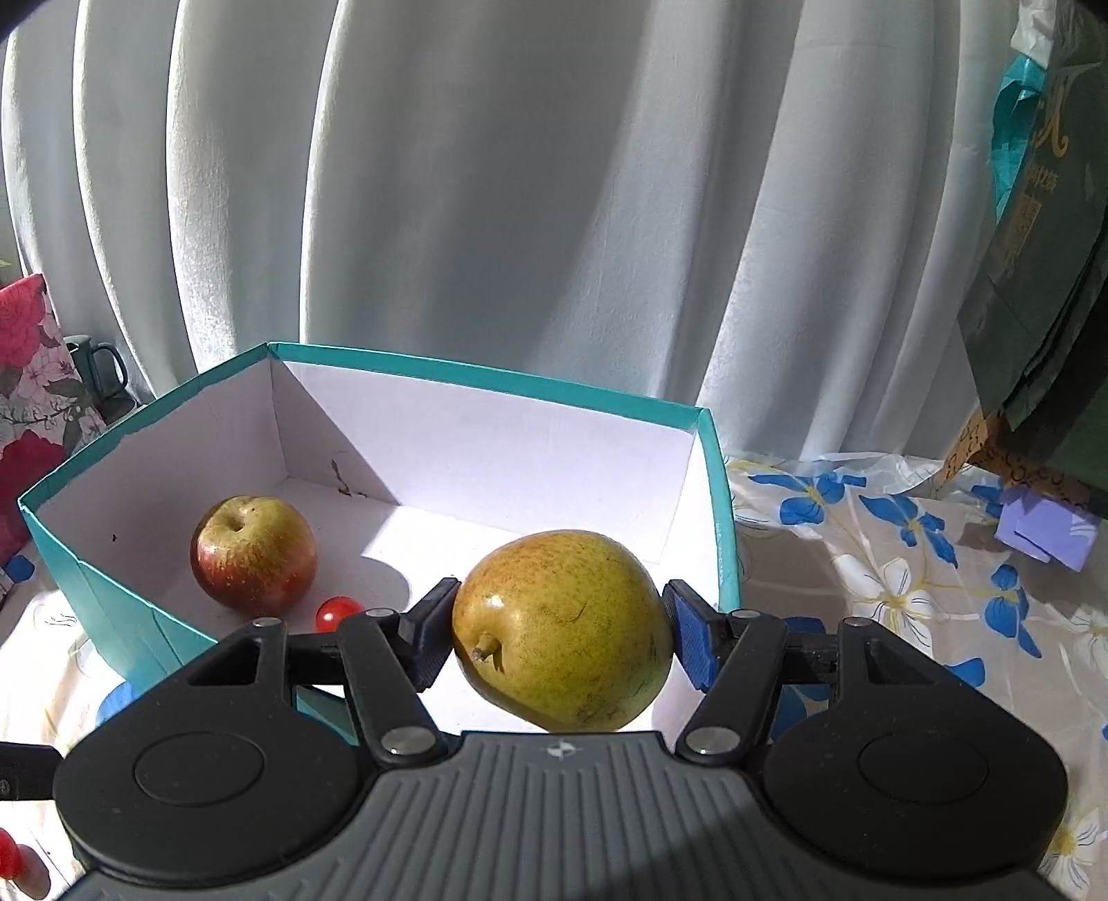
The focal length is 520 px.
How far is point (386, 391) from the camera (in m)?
0.299
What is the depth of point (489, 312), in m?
0.400
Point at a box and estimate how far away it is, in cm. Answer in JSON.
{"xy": [413, 464], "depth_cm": 32.1}
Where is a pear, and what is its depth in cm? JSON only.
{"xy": [563, 636], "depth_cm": 10.1}
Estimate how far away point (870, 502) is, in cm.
40.5
